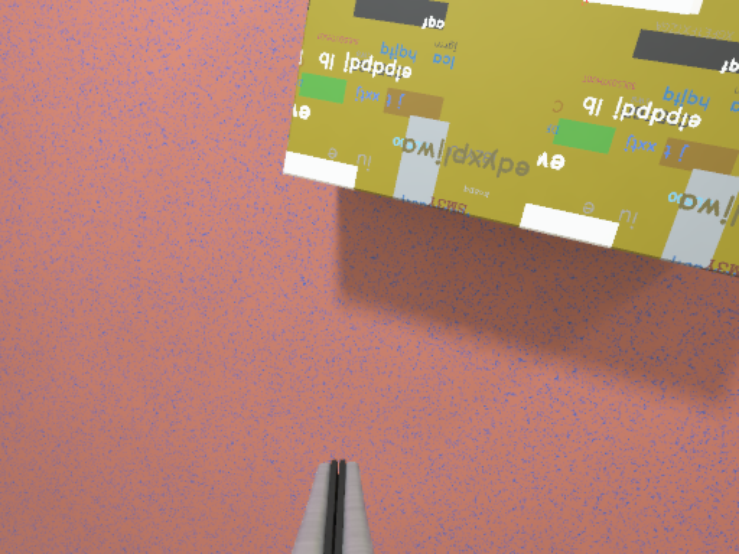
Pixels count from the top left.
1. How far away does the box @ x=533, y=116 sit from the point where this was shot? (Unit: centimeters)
approx. 15.6cm
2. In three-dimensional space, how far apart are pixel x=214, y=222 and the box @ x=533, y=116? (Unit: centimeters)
approx. 17.5cm
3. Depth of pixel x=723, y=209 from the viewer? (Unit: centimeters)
approx. 14.7cm
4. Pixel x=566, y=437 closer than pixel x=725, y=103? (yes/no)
no
